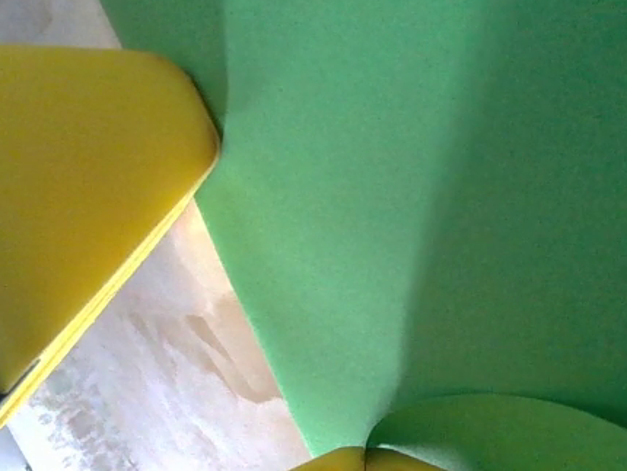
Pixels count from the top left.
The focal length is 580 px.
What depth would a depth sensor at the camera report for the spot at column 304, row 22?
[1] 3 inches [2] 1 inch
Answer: [1]
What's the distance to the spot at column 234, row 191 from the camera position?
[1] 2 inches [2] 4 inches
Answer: [2]
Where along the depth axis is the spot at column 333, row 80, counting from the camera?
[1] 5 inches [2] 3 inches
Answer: [2]
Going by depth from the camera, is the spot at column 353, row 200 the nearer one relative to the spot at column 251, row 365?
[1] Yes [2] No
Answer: [1]
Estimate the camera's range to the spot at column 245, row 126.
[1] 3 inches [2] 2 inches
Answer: [1]
